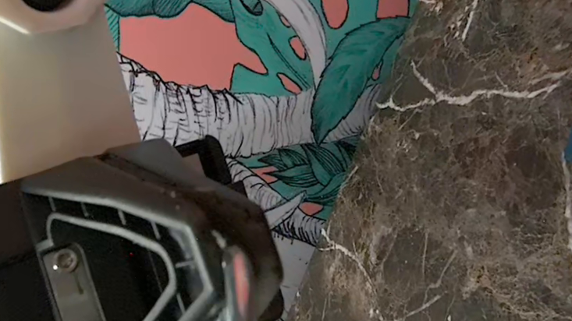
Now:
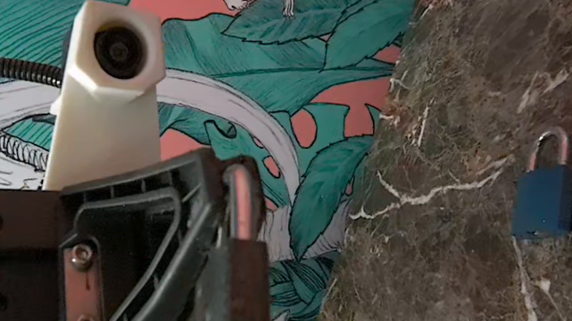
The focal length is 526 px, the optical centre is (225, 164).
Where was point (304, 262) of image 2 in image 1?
[324, 146]
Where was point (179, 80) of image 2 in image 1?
out of view
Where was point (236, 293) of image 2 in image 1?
moved
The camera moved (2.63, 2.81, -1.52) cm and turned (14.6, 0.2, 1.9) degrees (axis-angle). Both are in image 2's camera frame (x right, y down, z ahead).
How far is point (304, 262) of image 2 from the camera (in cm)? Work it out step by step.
Same point in image 1: (324, 146)
Lens distortion: small, but non-square pixels can throw off triangulation
Estimated depth ≈ 69.3 cm
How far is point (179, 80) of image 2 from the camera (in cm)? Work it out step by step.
Same point in image 1: out of view, so can't triangulate
Estimated depth ≈ 67.5 cm
